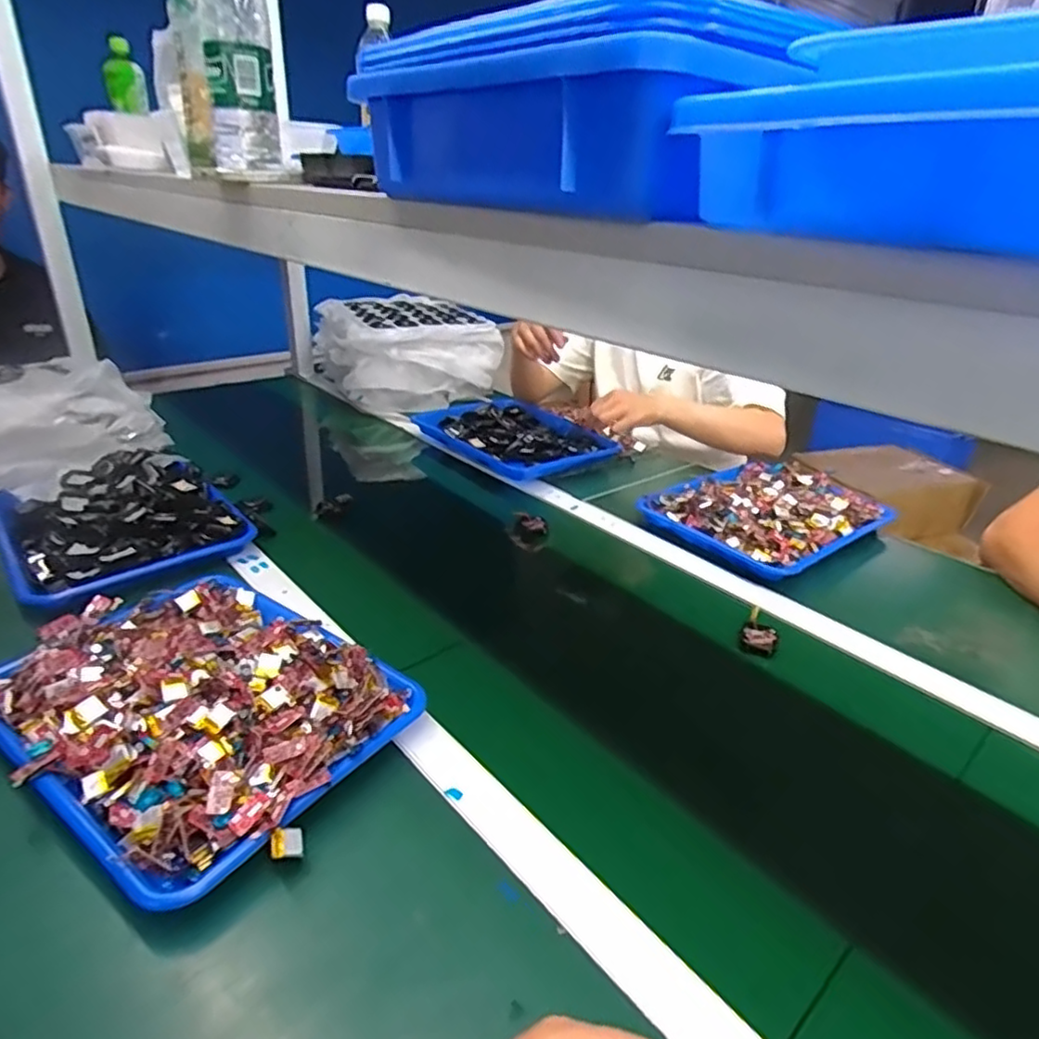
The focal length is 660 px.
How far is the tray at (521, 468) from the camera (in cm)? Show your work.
Edge pixels: (411, 417), (621, 451)
True size ≈ 38.9 cm
Size in the image = √((621 − 411)² + (451 − 417)²) = 213 px
Distance = focal length × true size ÷ size in the image = 660 × 38.9 ÷ 213 = 120.5 cm
